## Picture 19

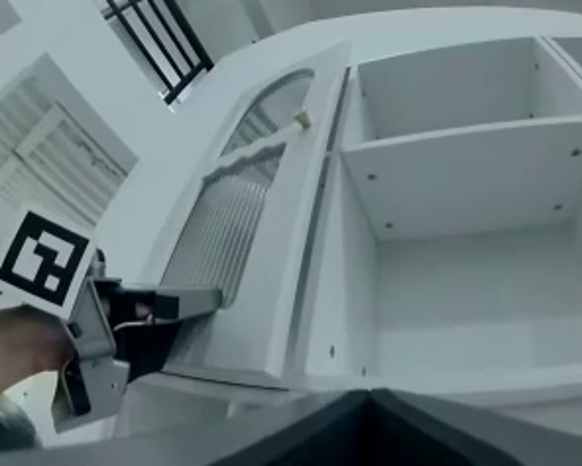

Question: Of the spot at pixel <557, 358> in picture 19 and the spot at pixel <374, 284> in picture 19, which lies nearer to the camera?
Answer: spot at pixel <557, 358> in picture 19

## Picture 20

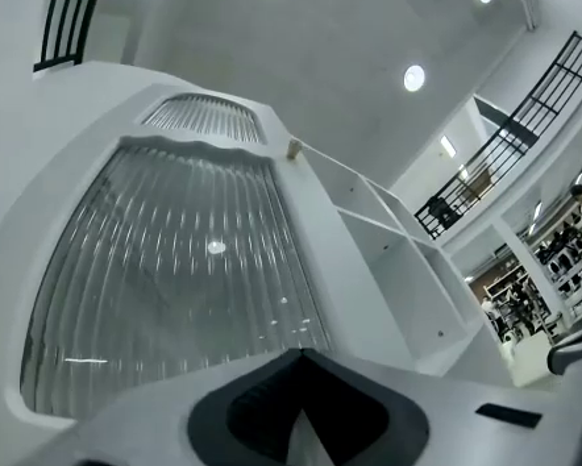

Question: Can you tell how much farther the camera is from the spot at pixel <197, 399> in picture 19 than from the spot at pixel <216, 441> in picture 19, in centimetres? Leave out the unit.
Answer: 38.2

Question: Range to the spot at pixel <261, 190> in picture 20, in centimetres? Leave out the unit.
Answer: 21.0

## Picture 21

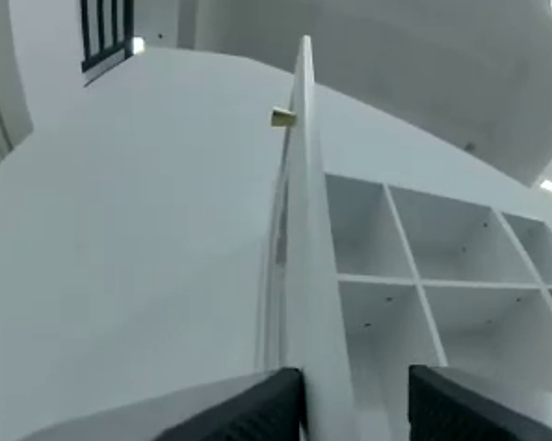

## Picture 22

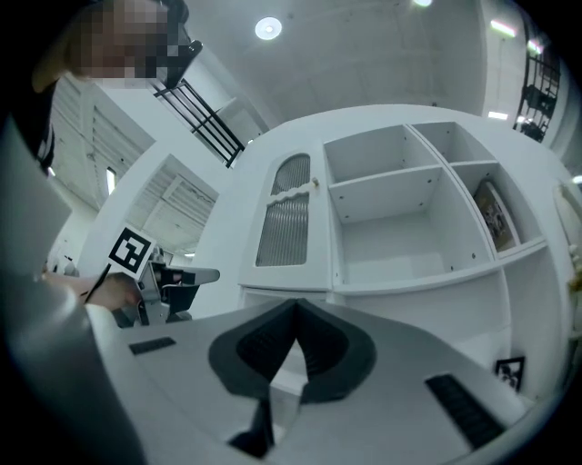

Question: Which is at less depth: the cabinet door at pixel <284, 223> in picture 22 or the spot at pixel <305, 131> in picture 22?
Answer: cabinet door at pixel <284, 223> in picture 22

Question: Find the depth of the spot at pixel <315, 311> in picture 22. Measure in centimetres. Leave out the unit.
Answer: 8.7

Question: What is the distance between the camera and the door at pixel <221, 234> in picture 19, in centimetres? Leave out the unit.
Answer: 41.4

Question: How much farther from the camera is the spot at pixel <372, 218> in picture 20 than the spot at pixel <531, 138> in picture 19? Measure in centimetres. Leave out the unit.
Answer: 32.1

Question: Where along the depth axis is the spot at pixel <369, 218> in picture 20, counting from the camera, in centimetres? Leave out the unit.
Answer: 64.2

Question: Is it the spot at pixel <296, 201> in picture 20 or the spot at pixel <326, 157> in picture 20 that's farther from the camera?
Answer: spot at pixel <326, 157> in picture 20

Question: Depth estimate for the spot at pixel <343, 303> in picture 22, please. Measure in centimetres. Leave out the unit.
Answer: 41.2

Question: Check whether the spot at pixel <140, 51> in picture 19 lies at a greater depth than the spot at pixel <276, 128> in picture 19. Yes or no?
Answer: yes

